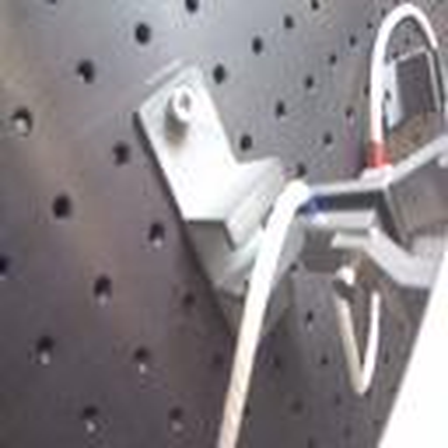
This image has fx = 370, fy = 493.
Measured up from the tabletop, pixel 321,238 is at 3.8 cm.
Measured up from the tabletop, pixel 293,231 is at 2.9 cm.
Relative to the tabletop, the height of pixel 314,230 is 3.5 cm.
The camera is 11.9 cm above the tabletop.
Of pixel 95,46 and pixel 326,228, pixel 95,46 is lower.
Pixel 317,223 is 3.7 cm above the tabletop.
